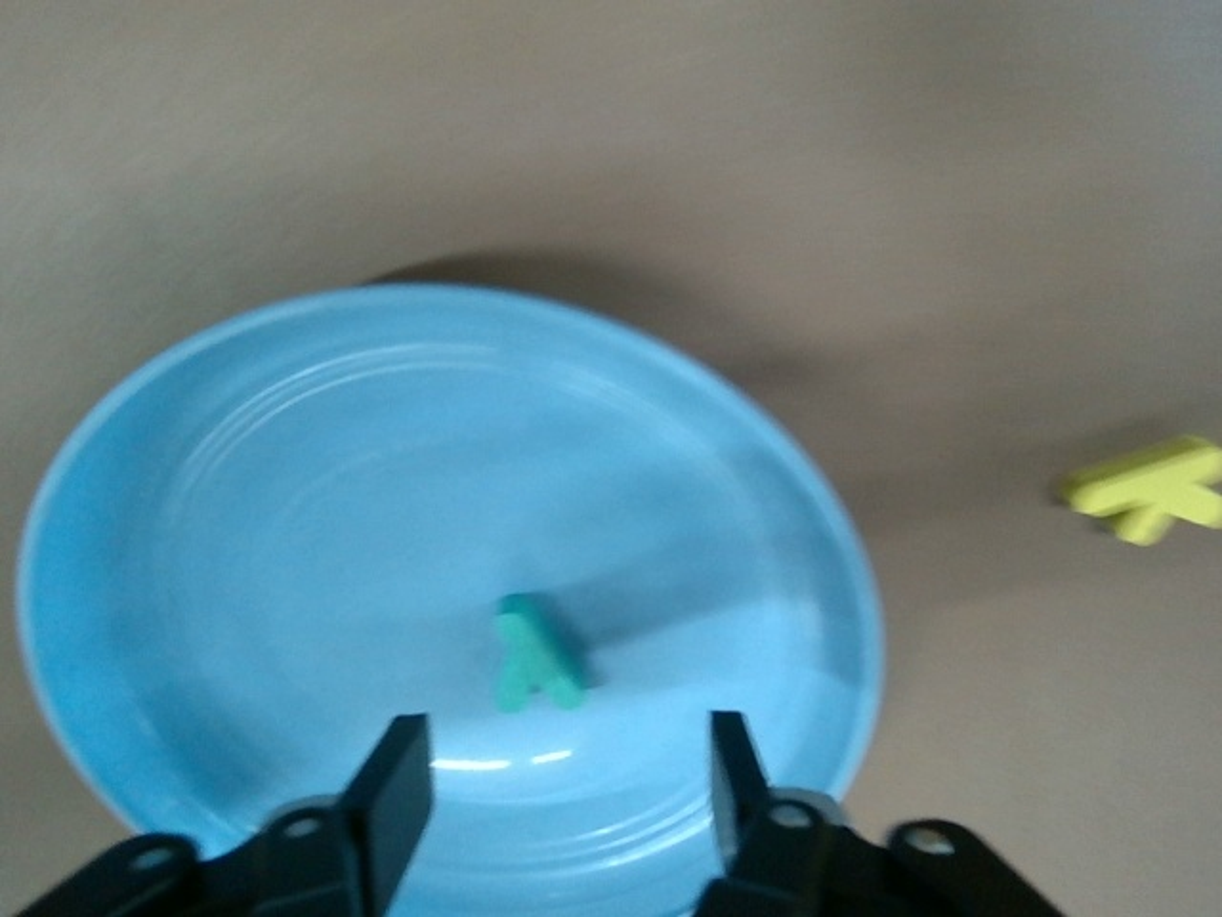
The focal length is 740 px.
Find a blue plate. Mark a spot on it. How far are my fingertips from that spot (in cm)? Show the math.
Where the fingertips would meet: pixel (570, 746), depth ≈ 16.4 cm
Blue plate: pixel (287, 497), depth ≈ 17.1 cm
Forward = object depth − fingertip depth = 17.1 − 16.4 = 0.7 cm
Right of the fingertips ≈ -6.6 cm
Down from the fingertips ≈ -5.5 cm
Straight-line distance = √(forward² + right² + down²) = √(0.7² + (-6.6)² + (-5.5)²) = 8.6 cm
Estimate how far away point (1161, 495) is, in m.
0.17
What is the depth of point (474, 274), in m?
0.16
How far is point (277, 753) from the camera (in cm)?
20.2
